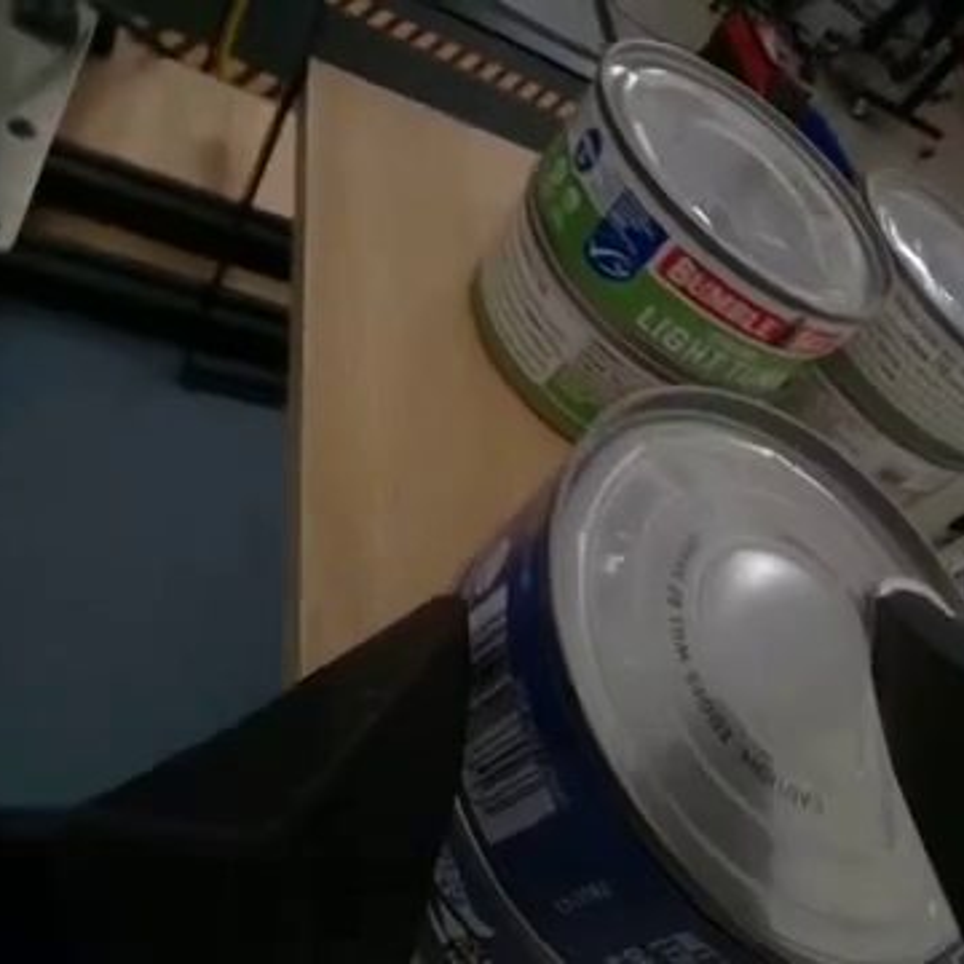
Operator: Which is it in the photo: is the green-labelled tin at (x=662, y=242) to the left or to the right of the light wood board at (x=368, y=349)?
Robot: right
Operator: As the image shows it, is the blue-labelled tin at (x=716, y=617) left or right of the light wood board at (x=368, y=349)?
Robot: right
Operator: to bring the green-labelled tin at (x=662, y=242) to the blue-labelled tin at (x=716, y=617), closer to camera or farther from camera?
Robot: closer
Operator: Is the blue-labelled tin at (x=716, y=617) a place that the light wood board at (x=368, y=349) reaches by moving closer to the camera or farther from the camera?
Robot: closer
